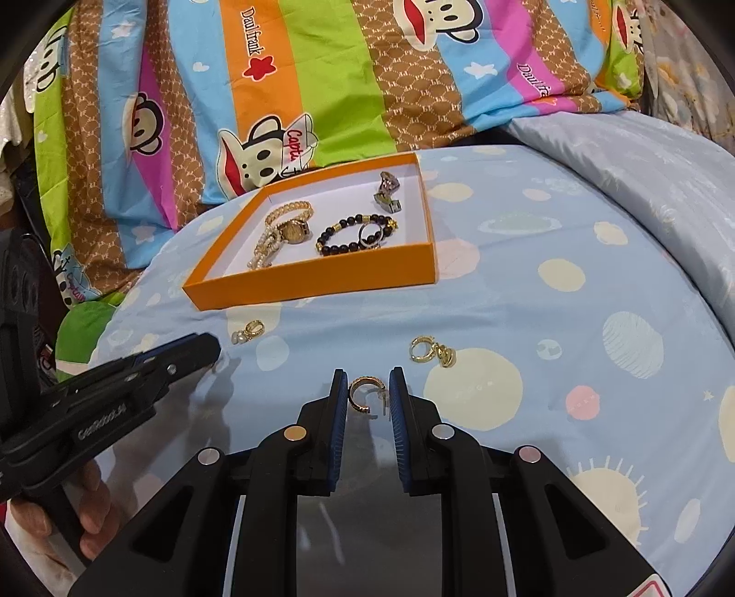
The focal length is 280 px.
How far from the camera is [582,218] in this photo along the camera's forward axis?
193 millimetres

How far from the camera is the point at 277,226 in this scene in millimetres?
282

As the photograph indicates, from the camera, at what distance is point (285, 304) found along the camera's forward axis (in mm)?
204

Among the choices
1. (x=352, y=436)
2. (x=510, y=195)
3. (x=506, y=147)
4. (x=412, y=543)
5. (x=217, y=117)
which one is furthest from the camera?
(x=217, y=117)

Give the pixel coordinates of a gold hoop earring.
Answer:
[361,394]

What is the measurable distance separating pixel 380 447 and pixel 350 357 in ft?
0.181

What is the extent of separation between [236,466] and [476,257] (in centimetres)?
18.8

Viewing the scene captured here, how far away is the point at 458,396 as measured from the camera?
4.99 inches

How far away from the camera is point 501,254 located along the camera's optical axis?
187 millimetres

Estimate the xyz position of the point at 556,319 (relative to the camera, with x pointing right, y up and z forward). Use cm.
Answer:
(10.7, -0.6, 13.8)

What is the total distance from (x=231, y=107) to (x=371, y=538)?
2.088ft

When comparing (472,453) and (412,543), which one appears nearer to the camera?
(472,453)

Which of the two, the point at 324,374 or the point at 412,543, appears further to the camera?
the point at 324,374

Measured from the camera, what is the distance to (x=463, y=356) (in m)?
0.141

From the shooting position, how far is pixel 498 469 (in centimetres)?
6.4

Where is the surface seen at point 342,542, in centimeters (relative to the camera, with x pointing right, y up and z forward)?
(-1.1, -9.9, 9.1)

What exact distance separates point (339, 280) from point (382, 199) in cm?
12.4

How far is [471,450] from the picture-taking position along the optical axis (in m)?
0.066
